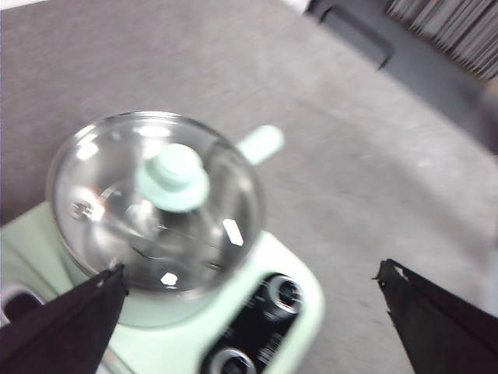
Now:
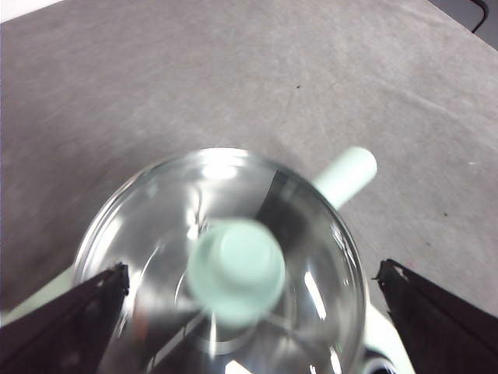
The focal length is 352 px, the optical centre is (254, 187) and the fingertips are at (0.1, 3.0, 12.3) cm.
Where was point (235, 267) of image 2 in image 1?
[171, 171]
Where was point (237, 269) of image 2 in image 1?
[173, 172]
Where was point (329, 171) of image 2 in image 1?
[246, 139]
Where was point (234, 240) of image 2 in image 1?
[171, 154]
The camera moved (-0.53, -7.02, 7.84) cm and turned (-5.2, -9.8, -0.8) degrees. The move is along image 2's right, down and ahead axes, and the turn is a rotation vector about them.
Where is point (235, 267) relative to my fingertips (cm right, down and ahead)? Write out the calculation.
Match in image 1: (171, 171)
Lens distortion: small
With the camera's turn undone = (171, 171) rotated by (5.2, 9.8, 0.8) degrees = (233, 139)
Parallax in y = 139 − 267 = -128 px
Pixels from centre = 139 − 187 = -48 px
Depth = (focal length × move down − pixels from centre × move ahead) ÷ parallax = (352 × (-7.02) − (-48) × 7.84) ÷ (-128) = (-2471.04 − (-376.32)) ÷ (-128) = -2094.72 ÷ (-128) = 16.4 cm
Right of the camera = (x − centre x) × depth ÷ focal length = (235 − 254) × 16.4 ÷ 352 = -0.9 cm
Down from the camera = (y − centre y) × depth ÷ focal length = (267 − 187) × 16.4 ÷ 352 = 3.7 cm
Offset = (right, down, depth) − fingertips = (-0.9, 3.7, 16.4) − (0.1, 3.0, 12.3) = (-1.0, 0.7, 4.1) cm
Between the fingers? no
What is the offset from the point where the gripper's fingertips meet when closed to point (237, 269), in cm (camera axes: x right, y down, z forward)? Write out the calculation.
Match in image 1: (173, 172)
Lens distortion: small
With the camera's turn undone = (173, 172) rotated by (5.2, 9.8, 0.8) degrees = (235, 140)
Parallax in y = 140 − 269 = -129 px
Pixels from centre = 140 − 187 = -47 px
Depth = (focal length × move down − pixels from centre × move ahead) ÷ parallax = (352 × (-7.02) − (-47) × 7.84) ÷ (-129) = (-2471.04 − (-368.48)) ÷ (-129) = -2102.56 ÷ (-129) = 16.3 cm
Right of the camera = (x − centre x) × depth ÷ focal length = (237 − 254) × 16.3 ÷ 352 = -0.8 cm
Down from the camera = (y − centre y) × depth ÷ focal length = (269 − 187) × 16.3 ÷ 352 = 3.8 cm
Offset = (right, down, depth) − fingertips = (-0.8, 3.8, 16.3) − (0.1, 3.0, 12.3) = (-0.9, 0.8, 4.0) cm
Between the fingers? no
